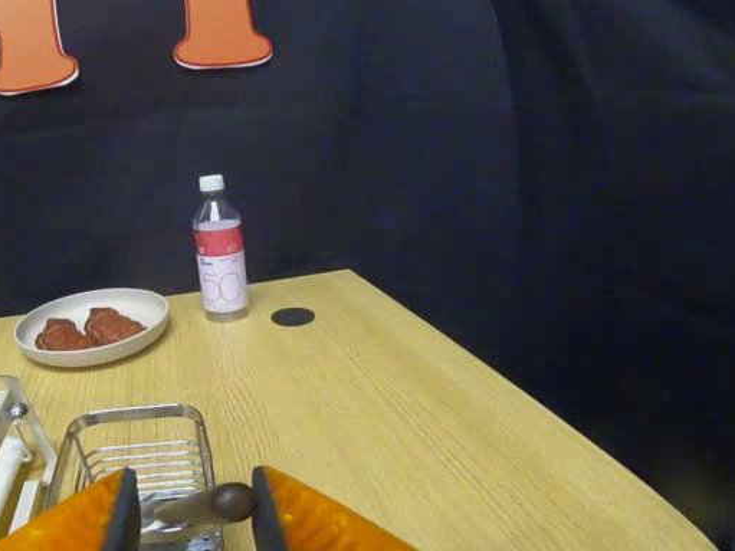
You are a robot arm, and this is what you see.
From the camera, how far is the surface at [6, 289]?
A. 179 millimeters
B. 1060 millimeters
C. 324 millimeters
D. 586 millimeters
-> D. 586 millimeters
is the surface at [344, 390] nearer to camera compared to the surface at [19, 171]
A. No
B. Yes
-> B. Yes
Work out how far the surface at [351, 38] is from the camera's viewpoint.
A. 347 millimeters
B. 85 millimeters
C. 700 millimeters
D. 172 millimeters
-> C. 700 millimeters
